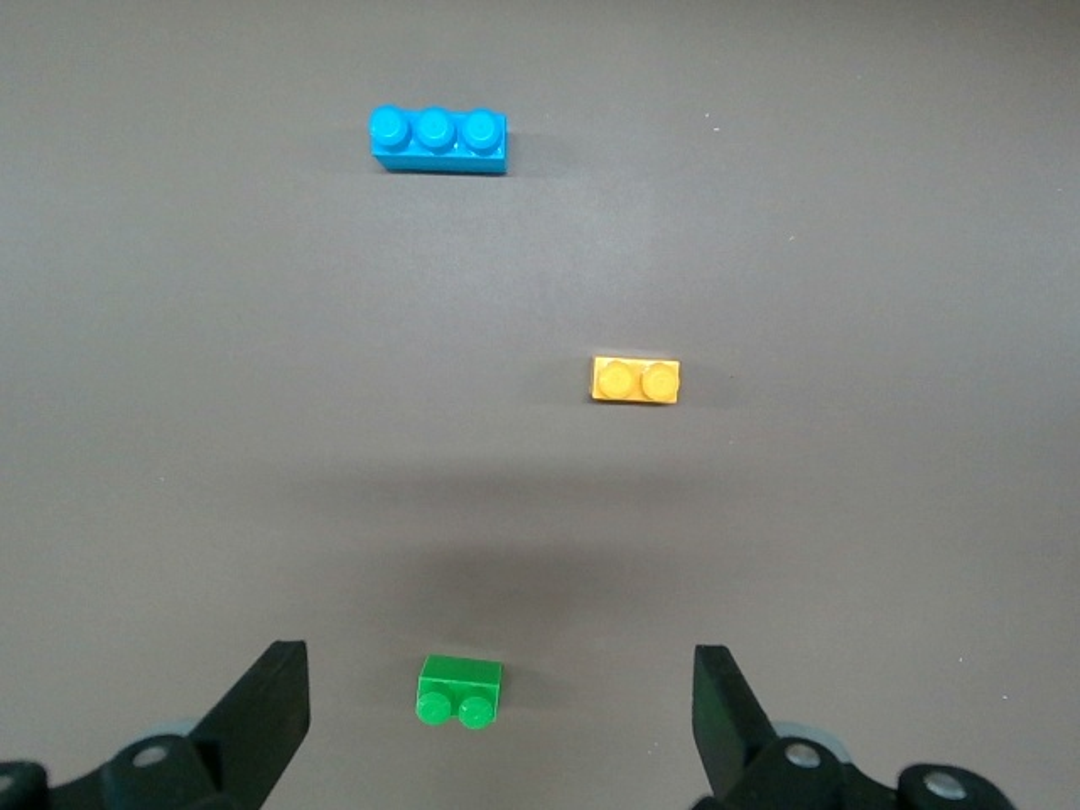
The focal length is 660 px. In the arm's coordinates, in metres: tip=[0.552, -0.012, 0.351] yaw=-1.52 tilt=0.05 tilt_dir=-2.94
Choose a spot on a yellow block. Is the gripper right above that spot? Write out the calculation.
Yellow block: at (620, 378)
Spot straight below the gripper: (529, 429)
Error right in the image ~ 0.067 m
Error up in the image ~ 0.043 m
Image right, in the arm's axes = (cos(yaw), sin(yaw)) = (cos(-1.52), sin(-1.52)) = (0.051, -0.999)
Image up, in the arm's axes = (-sin(yaw), cos(yaw)) = (0.999, 0.051)
Move = error right * image right + error up * image up = 0.067 * (0.051, -0.999) + 0.043 * (0.999, 0.051) = (0.046, -0.065) m
New position = tip + move = (0.552, -0.012) + (0.046, -0.065) = (0.598, -0.077) m
Distance to move = sqrt(0.046**2 + (-0.065)**2) = 0.080 m
Lined up (within 0.02 m)? 0.080 >= 0.02, so no
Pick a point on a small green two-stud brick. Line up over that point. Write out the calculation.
Small green two-stud brick: at (459, 687)
Spot straight below the gripper: (529, 429)
Error right in the image ~ -0.056 m
Error up in the image ~ -0.192 m
Image right, in the arm's axes = (cos(yaw), sin(yaw)) = (cos(-1.52), sin(-1.52)) = (0.051, -0.999)
Image up, in the arm's axes = (-sin(yaw), cos(yaw)) = (0.999, 0.051)
Move = error right * image right + error up * image up = -0.056 * (0.051, -0.999) + (-0.192) * (0.999, 0.051) = (-0.195, 0.046) m
New position = tip + move = (0.552, -0.012) + (-0.195, 0.046) = (0.357, 0.034) m
Distance to move = sqrt((-0.195)**2 + 0.046**2) = 0.200 m
Lined up to begin with (within 0.02 m)? 0.200 >= 0.02, so no
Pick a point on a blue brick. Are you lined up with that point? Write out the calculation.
Blue brick: at (432, 139)
Spot straight below the gripper: (529, 429)
Error right in the image ~ -0.062 m
Error up in the image ~ 0.210 m
Image right, in the arm's axes = (cos(yaw), sin(yaw)) = (cos(-1.52), sin(-1.52)) = (0.051, -0.999)
Image up, in the arm's axes = (-sin(yaw), cos(yaw)) = (0.999, 0.051)
Move = error right * image right + error up * image up = -0.062 * (0.051, -0.999) + 0.210 * (0.999, 0.051) = (0.207, 0.073) m
New position = tip + move = (0.552, -0.012) + (0.207, 0.073) = (0.759, 0.061) m
Distance to move = sqrt(0.207**2 + 0.073**2) = 0.219 m
Lined up (within 0.02 m)? 0.219 >= 0.02, so no
